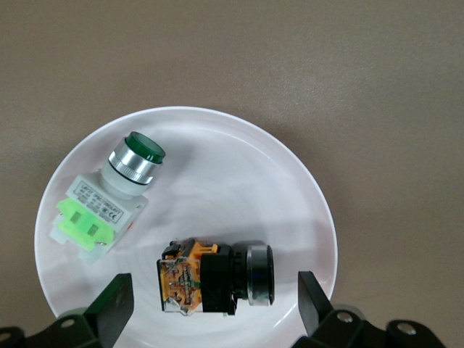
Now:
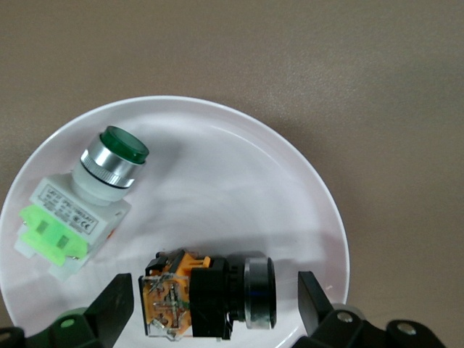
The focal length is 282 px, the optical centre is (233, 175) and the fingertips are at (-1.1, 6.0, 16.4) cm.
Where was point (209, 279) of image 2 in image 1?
[217, 262]
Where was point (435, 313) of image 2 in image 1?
[415, 295]
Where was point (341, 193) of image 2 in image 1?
[331, 190]
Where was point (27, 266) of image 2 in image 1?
[60, 252]
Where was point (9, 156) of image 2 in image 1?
[43, 157]
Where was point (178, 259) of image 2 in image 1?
[189, 246]
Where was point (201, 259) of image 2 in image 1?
[209, 246]
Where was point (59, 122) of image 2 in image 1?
[87, 128]
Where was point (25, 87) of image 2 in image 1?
[58, 97]
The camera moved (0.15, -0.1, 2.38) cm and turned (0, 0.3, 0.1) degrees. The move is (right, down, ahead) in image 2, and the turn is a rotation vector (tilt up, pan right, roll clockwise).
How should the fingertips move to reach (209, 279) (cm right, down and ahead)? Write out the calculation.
Match in image 1: (217, 262)
Lens distortion: small
Without the rotation = (217, 262) rotated by (0, -0.3, -0.1) degrees = (216, 262)
Shift in y = 262 - 279 = -17 px
Pixels from centre = 262 - 175 = 87 px
Depth = (focal length * move down - pixels from centre * move ahead) / shift = (282 * (-0.1) - 87 * 2.38) / (-17) = (-28.2 - 207.06) / (-17) = -235.26 / (-17) = 13.8 cm
Right of the camera = (x - centre x) * depth / focal length = (209 - 233) * 13.8 / 282 = -1.2 cm
Down from the camera = (y - centre y) * depth / focal length = (279 - 175) * 13.8 / 282 = 5.1 cm
From the fingertips = (right, down, depth) - fingertips = (-1.2, 5.1, 13.8) - (-1.1, 6.0, 16.4) = (-0.1, -0.9, -2.6) cm
Would the fingertips close on that exact spot? maybe
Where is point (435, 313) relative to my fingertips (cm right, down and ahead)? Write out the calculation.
Match in image 1: (415, 295)
Lens distortion: small
Without the rotation = (415, 295) rotated by (0, -0.3, -0.1) degrees = (413, 294)
Shift in x = 413 - 435 = -22 px
Pixels from centre = 413 - 233 = 180 px
Depth = (focal length * move right - pixels from centre * move ahead) / shift = (282 * 0.15 - 180 * 2.38) / (-22) = (42.3 - 428.4) / (-22) = -386.1 / (-22) = 17.6 cm
Right of the camera ~ 12.8 cm
Down from the camera ~ 8.7 cm
From the fingertips = (right, down, depth) - fingertips = (12.8, 8.7, 17.6) - (-1.1, 6.0, 16.4) = (13.9, 2.7, 1.2) cm
Would the fingertips close on that exact spot? no
